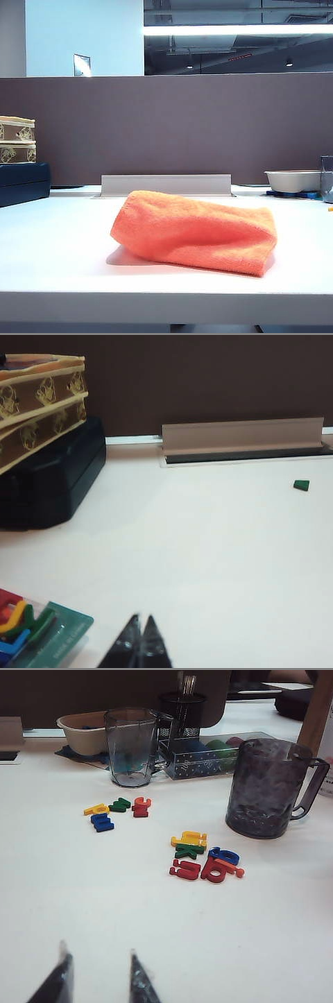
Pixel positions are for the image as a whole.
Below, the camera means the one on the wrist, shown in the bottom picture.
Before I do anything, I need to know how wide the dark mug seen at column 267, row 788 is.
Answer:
Roughly 104 millimeters
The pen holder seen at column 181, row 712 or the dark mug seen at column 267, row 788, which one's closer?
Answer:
The dark mug
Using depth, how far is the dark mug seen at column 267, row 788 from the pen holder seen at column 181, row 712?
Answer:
Roughly 297 millimeters
